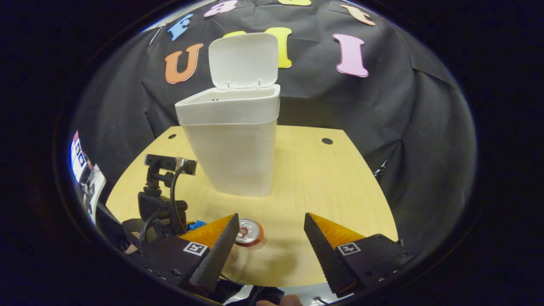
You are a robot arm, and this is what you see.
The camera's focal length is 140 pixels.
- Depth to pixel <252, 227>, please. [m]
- 0.203 m.
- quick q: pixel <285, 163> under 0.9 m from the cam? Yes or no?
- Yes.
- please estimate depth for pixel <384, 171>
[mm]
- 737 mm.
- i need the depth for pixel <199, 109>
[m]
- 0.188 m.
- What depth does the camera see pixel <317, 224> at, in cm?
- 11.2 cm.
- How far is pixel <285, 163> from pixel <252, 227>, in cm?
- 31.3 cm.
